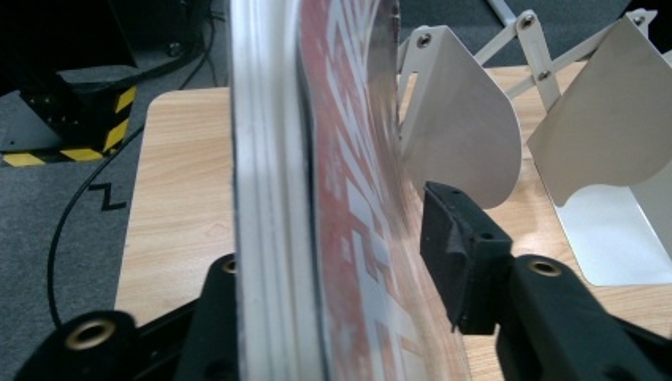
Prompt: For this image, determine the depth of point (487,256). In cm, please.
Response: about 7.7 cm

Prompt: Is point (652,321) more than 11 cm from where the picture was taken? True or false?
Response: true

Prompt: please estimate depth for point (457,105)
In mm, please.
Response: about 215 mm

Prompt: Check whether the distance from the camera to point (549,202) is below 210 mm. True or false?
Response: false

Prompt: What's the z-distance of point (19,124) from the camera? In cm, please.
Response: about 110.7 cm

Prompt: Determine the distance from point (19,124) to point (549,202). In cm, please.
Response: about 147.3 cm

